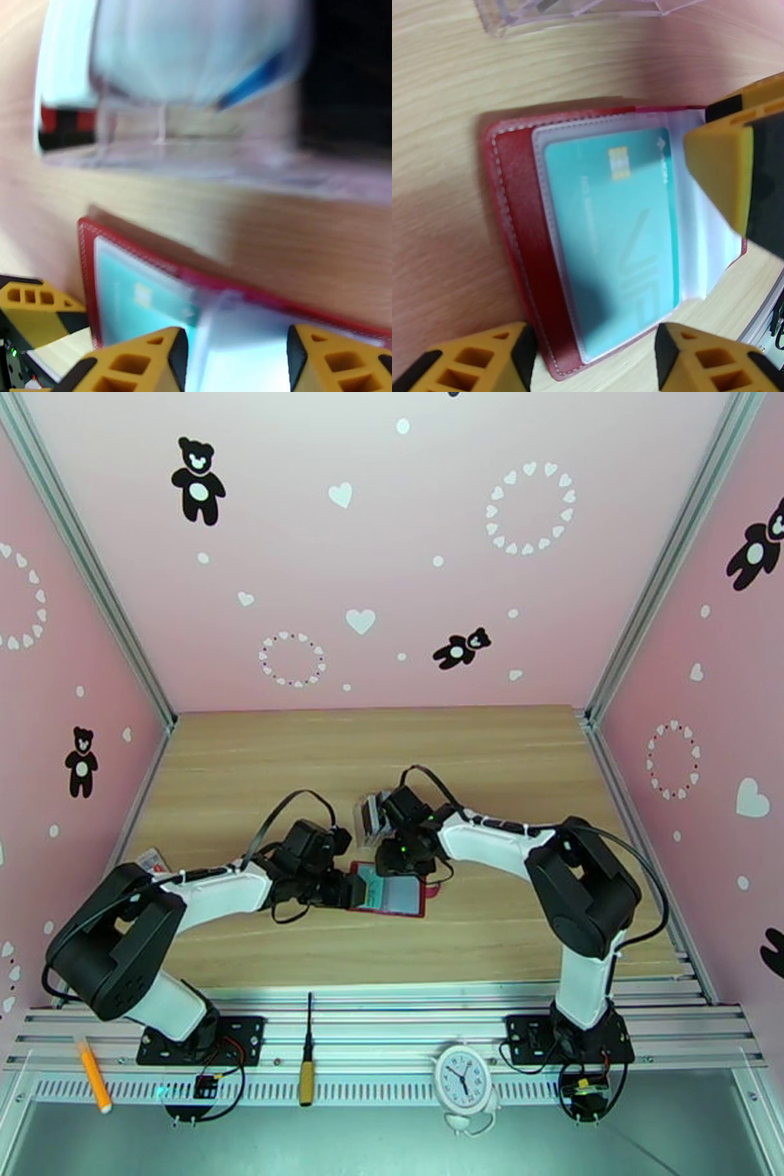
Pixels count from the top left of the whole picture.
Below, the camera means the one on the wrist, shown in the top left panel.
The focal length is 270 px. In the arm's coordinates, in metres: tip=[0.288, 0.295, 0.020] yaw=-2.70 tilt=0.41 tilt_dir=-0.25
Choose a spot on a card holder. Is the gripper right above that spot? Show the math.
Card holder: pixel (87, 258)
Where the gripper would land: (245, 327)
Error right in the image ≈ -0.082 m
Error up in the image ≈ 0.014 m
Image right, in the arm's axes = (cos(yaw), sin(yaw)) = (cos(-2.70), sin(-2.70)) = (-0.904, -0.427)
Image up, in the arm's axes = (-sin(yaw), cos(yaw)) = (0.427, -0.904)
Move = error right · image right + error up · image up = -0.082 · (-0.904, -0.427) + 0.014 · (0.427, -0.904) = (0.080, 0.022) m
Goal = tip + move = (0.288, 0.295) + (0.080, 0.022) = (0.368, 0.317) m
Distance to move = √(0.080² + 0.022²) = 0.083 m
Lined up (within 0.02 m)? 0.083 ≥ 0.02, so no
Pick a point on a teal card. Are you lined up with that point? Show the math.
Teal card: pixel (128, 303)
Where the gripper would land: (245, 327)
Error right in the image ≈ -0.055 m
Error up in the image ≈ -0.003 m
Image right, in the arm's axes = (cos(yaw), sin(yaw)) = (cos(-2.70), sin(-2.70)) = (-0.904, -0.427)
Image up, in the arm's axes = (-sin(yaw), cos(yaw)) = (0.427, -0.904)
Move = error right · image right + error up · image up = -0.055 · (-0.904, -0.427) + (-0.003) · (0.427, -0.904) = (0.048, 0.026) m
Goal = tip + move = (0.288, 0.295) + (0.048, 0.026) = (0.336, 0.321) m
Distance to move = √(0.048² + 0.026²) = 0.055 m
Lined up (within 0.02 m)? 0.055 ≥ 0.02, so no
